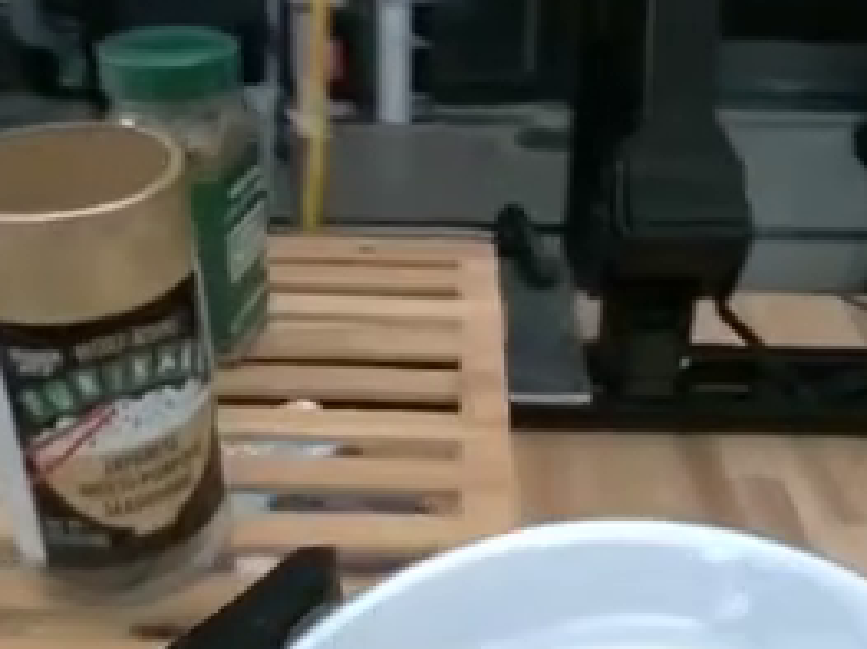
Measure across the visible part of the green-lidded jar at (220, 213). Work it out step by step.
Real size ≈ 10.8 cm
Edges: (158, 27), (260, 334)
Size in pixels = √((260 − 158)² + (334 − 27)²) = 324 px
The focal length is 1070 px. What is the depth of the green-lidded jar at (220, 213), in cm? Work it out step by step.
Distance = focal length × real size / size in pixels = 1070 × 10.8 / 324 = 35.7 cm
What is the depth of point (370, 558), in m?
0.299
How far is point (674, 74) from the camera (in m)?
0.564
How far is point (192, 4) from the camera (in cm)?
260.8
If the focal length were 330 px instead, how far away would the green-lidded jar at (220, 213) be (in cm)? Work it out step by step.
Distance = focal length × real size / size in pixels = 330 × 10.8 / 324 = 11.0 cm
